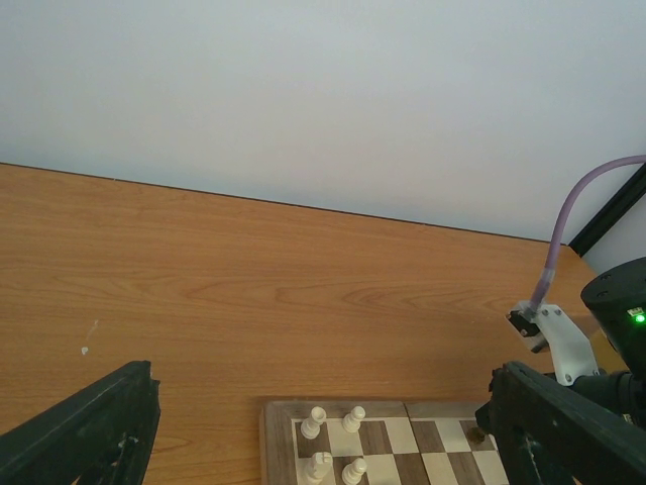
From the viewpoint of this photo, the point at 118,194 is 55 centimeters away.
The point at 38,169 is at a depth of 54 centimeters.
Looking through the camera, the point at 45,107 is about 52 centimeters away.
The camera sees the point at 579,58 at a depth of 60 centimeters.
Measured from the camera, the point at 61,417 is 6 centimeters away.
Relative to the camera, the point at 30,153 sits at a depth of 56 centimeters.
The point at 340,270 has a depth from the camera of 57 centimeters.
